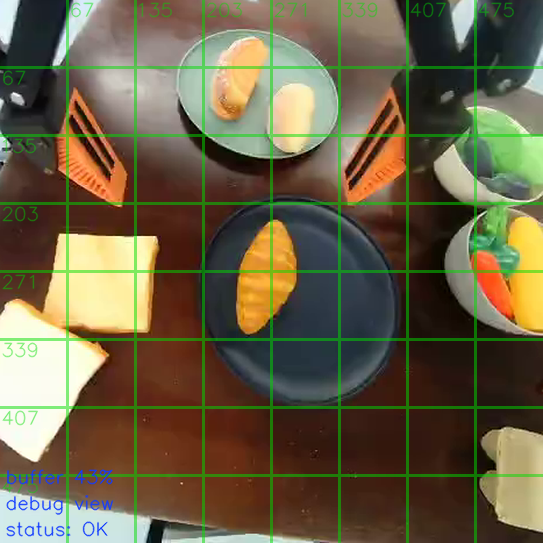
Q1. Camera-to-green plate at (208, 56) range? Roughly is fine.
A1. approx. 448 mm

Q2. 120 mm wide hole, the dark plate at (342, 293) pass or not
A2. no

